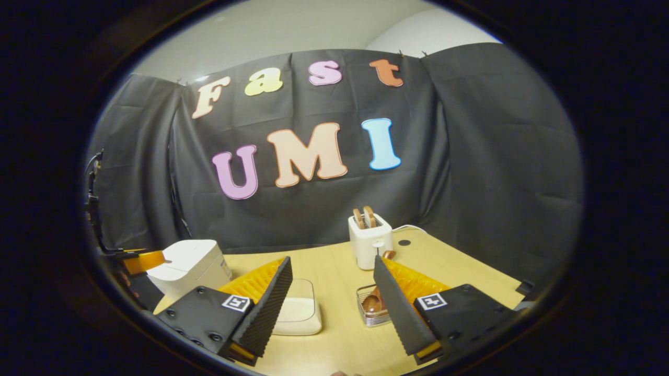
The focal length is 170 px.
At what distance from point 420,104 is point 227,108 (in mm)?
810

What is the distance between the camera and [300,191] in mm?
586

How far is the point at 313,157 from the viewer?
57.1cm

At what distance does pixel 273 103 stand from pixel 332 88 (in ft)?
0.784

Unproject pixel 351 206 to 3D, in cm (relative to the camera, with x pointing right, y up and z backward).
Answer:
(6.0, -5.9, -61.9)

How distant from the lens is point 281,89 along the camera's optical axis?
0.512 m

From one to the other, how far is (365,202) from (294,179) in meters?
0.276

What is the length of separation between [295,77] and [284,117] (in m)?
0.219

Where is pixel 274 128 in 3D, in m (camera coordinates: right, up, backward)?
(-0.223, 0.263, -0.541)

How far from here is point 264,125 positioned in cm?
53.6

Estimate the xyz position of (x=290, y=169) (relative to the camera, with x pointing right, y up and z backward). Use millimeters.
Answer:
(-158, 88, -567)

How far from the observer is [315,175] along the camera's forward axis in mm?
587

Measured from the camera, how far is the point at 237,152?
532 mm

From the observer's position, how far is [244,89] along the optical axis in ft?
1.593

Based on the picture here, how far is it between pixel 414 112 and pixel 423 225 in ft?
1.853

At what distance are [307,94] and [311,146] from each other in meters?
0.244

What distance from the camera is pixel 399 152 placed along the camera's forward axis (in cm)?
60.5

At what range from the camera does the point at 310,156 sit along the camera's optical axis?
0.569m
